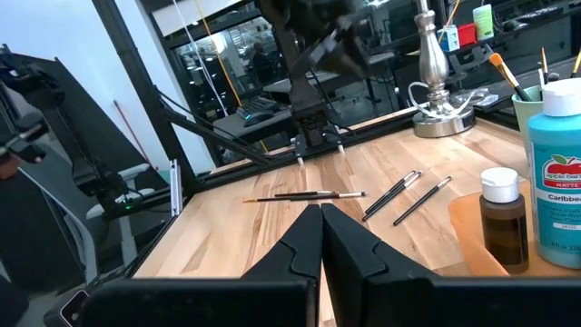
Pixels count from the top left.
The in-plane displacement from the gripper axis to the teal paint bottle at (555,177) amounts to 196 mm right and 37 mm down.
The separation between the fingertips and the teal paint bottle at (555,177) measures 233 mm.
